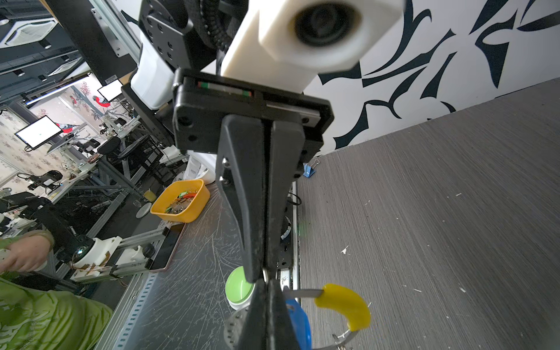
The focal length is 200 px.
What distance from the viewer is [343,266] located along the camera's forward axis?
1.299 ft

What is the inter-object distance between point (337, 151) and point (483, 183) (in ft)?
1.073

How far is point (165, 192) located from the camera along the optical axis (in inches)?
33.33

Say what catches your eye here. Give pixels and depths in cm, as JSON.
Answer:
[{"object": "blue tag", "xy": [299, 321], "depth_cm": 6.9}]

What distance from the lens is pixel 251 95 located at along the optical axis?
0.375 ft

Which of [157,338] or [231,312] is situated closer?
[231,312]

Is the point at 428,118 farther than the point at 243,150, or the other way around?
the point at 428,118

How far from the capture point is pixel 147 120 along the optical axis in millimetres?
385

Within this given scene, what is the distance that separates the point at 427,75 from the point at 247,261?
2.298 ft

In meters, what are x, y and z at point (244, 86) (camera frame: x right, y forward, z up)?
(-0.013, 0.111, 0.048)

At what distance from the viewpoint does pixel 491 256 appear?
0.309 meters

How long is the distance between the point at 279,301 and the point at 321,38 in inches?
3.50

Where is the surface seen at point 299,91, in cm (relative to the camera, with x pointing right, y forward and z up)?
(2.1, 12.4, 5.1)

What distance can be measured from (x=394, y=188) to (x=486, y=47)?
0.413 m

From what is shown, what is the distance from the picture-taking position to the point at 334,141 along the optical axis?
70.1 centimetres

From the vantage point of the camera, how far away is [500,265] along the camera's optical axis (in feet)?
0.976

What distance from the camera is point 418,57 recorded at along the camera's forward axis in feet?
1.692

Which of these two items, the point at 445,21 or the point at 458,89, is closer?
the point at 445,21
